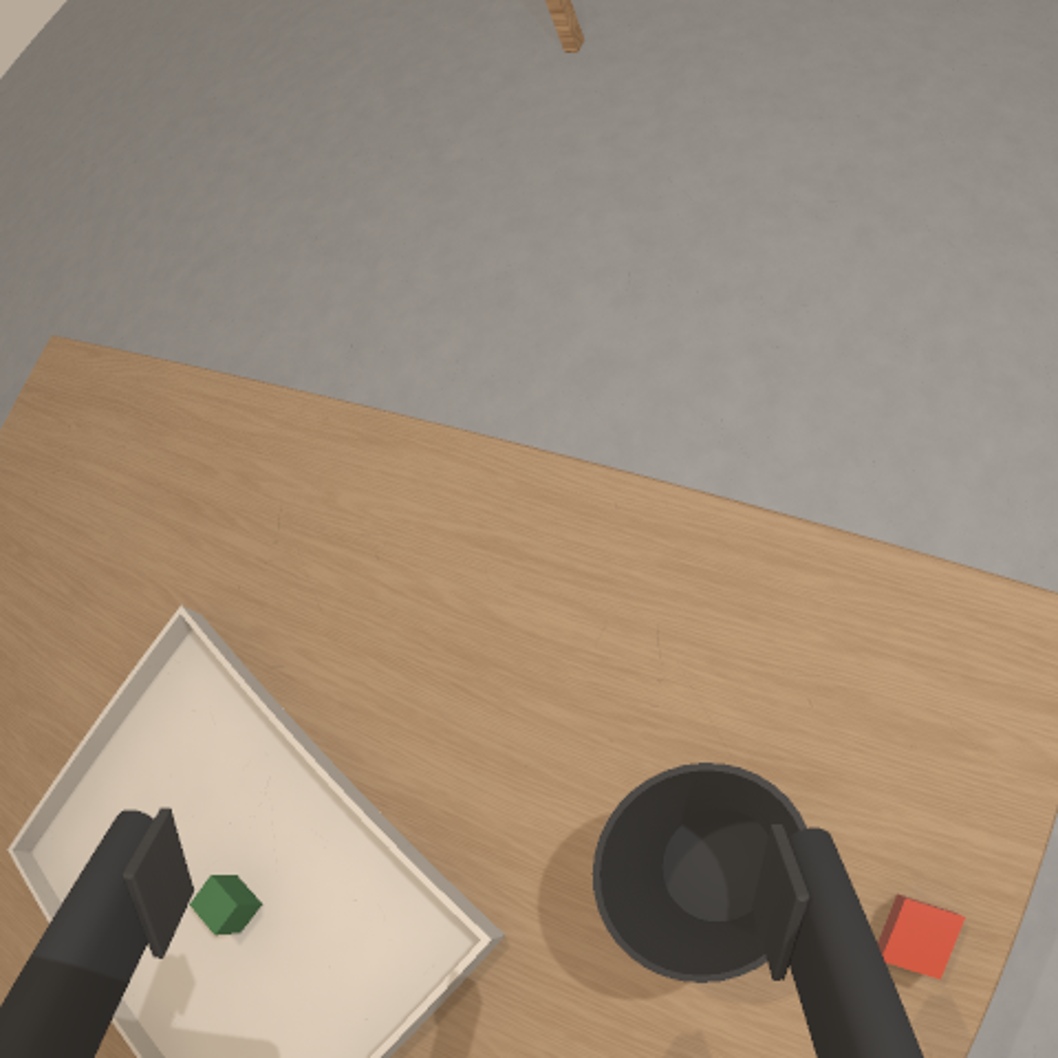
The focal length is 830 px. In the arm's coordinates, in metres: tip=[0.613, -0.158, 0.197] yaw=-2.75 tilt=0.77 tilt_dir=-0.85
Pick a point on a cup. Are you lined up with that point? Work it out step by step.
Cup: at (688, 869)
Spot straight below the gripper: (681, 849)
Offset right in the image ≈ 0.003 m
Offset up in the image ≈ -0.010 m
Image right, in the arm's axes = (cos(yaw), sin(yaw)) = (cos(-2.75), sin(-2.75)) = (-0.924, -0.382)
Image up, in the arm's axes = (-sin(yaw), cos(yaw)) = (0.382, -0.924)
Move = offset right · image right + offset up · image up = 0.003 · (-0.924, -0.382) + (-0.010) · (0.382, -0.924) = (-0.007, 0.008) m
Target = tip + move = (0.613, -0.158) + (-0.007, 0.008) = (0.606, -0.150) m
Length of the move = √((-0.007)² + 0.008²) = 0.011 m
Lined up (within 0.02 m)? 0.011 < 0.02, so yes
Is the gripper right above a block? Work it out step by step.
Block: at (920, 935)
Spot straight below the gripper: (681, 849)
Offset right in the image ≈ 0.110 m
Offset up in the image ≈ -0.046 m
Image right, in the arm's axes = (cos(yaw), sin(yaw)) = (cos(-2.75), sin(-2.75)) = (-0.924, -0.382)
Image up, in the arm's axes = (-sin(yaw), cos(yaw)) = (0.382, -0.924)
Move = offset right · image right + offset up · image up = 0.110 · (-0.924, -0.382) + (-0.046) · (0.382, -0.924) = (-0.119, 0.000) m
Target = tip + move = (0.613, -0.158) + (-0.119, 0.000) = (0.494, -0.158) m
Length of the move = √((-0.119)² + 0.000²) = 0.119 m
Lined up (within 0.02 m)? 0.119 ≥ 0.02, so no
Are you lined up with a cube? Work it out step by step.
Cube: at (225, 904)
Spot straight below the gripper: (681, 849)
Offset right in the image ≈ -0.244 m
Offset up in the image ≈ -0.042 m
Image right, in the arm's axes = (cos(yaw), sin(yaw)) = (cos(-2.75), sin(-2.75)) = (-0.924, -0.382)
Image up, in the arm's axes = (-sin(yaw), cos(yaw)) = (0.382, -0.924)
Move = offset right · image right + offset up · image up = -0.244 · (-0.924, -0.382) + (-0.042) · (0.382, -0.924) = (0.209, 0.132) m
Target = tip + move = (0.613, -0.158) + (0.209, 0.132) = (0.822, -0.026) m
Length of the move = √(0.209² + 0.132²) = 0.247 m
Lined up (within 0.02 m)? 0.247 ≥ 0.02, so no
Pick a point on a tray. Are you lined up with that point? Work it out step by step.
Tray: at (292, 843)
Spot straight below the gripper: (681, 849)
Offset right in the image ≈ -0.218 m
Offset up in the image ≈ -0.003 m
Image right, in the arm's axes = (cos(yaw), sin(yaw)) = (cos(-2.75), sin(-2.75)) = (-0.924, -0.382)
Image up, in the arm's axes = (-sin(yaw), cos(yaw)) = (0.382, -0.924)
Move = offset right · image right + offset up · image up = -0.218 · (-0.924, -0.382) + (-0.003) · (0.382, -0.924) = (0.200, 0.086) m
Target = tip + move = (0.613, -0.158) + (0.200, 0.086) = (0.813, -0.072) m
Length of the move = √(0.200² + 0.086²) = 0.218 m
Lined up (within 0.02 m)? 0.218 ≥ 0.02, so no
